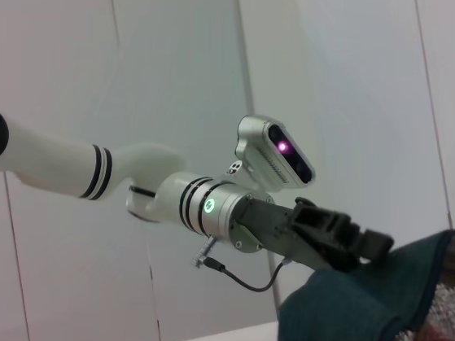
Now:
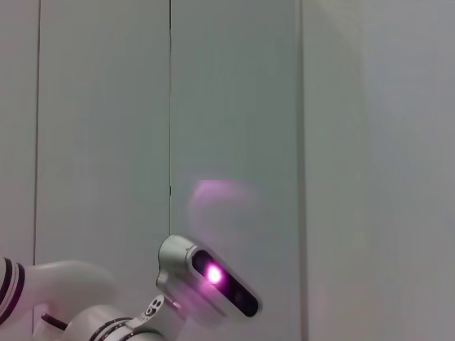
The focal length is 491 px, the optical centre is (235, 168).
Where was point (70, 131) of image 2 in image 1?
[27, 95]
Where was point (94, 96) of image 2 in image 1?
[45, 59]
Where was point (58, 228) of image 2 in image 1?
[30, 188]
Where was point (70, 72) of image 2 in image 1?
[18, 38]
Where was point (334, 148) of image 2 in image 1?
[279, 82]
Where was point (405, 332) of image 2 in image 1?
[355, 218]
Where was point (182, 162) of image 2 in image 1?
[140, 113]
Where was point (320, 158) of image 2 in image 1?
[267, 94]
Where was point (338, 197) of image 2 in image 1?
[287, 124]
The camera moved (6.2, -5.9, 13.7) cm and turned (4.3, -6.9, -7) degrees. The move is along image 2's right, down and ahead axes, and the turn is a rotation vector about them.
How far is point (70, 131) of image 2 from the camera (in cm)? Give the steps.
Same point in image 1: (27, 95)
Lens distortion: small
Without the rotation = (27, 95) rotated by (-4.3, 6.9, 7) degrees = (103, 114)
Parallax in x = 103 − 70 = 33 px
Pixels from centre = 103 − 235 = -132 px
Depth = (focal length × move right − pixels from centre × move ahead) / parallax = (491 × 6.2 − (-132) × 13.7) / 33 = (3044.2 − (-1808.4)) / 33 = 4852.6 / 33 = 147.0 cm
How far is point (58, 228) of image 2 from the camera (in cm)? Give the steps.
Same point in image 1: (30, 188)
Lens distortion: small
Without the rotation = (30, 188) rotated by (-4.3, 6.9, 7) degrees = (93, 203)
Parallax in x = 93 − 58 = 35 px
Pixels from centre = 93 − 235 = -142 px
Depth = (focal length × move right − pixels from centre × move ahead) / parallax = (491 × 6.2 − (-142) × 13.7) / 35 = (3044.2 − (-1945.4)) / 35 = 4989.6 / 35 = 142.6 cm
